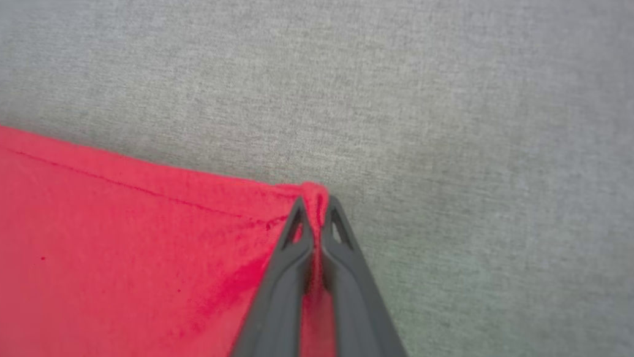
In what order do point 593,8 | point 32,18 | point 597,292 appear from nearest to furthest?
point 597,292 → point 593,8 → point 32,18

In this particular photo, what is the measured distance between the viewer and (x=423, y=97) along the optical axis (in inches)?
5.72

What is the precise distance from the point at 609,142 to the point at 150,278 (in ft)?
0.726

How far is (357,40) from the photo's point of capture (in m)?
0.156

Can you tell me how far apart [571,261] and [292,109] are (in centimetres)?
14.1

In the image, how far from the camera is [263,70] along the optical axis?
156mm

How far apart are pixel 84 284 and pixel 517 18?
25.4 cm

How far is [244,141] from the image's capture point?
0.148 metres

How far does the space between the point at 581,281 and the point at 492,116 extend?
80 millimetres

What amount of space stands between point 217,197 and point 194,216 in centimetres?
1.5

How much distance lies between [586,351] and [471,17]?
0.531ft

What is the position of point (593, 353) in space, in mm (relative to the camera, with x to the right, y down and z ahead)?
(115, 72, 117)

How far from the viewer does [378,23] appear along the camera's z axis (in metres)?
0.158

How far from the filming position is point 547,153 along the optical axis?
0.441ft

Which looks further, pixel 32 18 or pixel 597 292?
pixel 32 18

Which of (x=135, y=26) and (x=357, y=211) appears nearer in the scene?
(x=357, y=211)

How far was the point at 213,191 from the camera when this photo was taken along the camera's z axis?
141 millimetres

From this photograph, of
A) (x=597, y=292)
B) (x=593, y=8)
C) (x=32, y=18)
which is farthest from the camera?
(x=32, y=18)

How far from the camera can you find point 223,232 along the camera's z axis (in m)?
0.137

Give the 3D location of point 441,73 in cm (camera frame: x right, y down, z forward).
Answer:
(6.1, -5.1, 14.7)

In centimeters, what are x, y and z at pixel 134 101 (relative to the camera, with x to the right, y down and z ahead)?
(-9.8, -4.2, 16.0)

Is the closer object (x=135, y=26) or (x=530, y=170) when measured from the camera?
(x=530, y=170)

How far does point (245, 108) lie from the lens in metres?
0.152
